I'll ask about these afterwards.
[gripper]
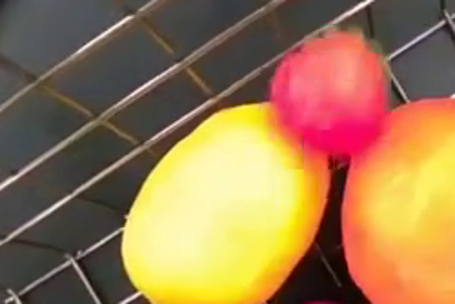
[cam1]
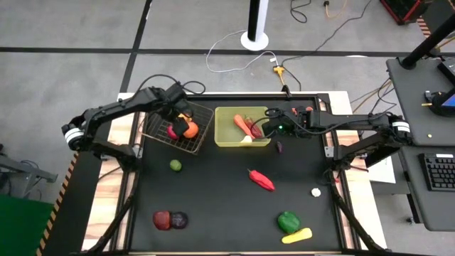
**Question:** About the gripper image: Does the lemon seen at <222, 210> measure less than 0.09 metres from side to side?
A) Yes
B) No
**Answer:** A)

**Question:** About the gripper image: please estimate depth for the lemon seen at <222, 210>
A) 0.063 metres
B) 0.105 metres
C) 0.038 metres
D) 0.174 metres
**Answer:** D)

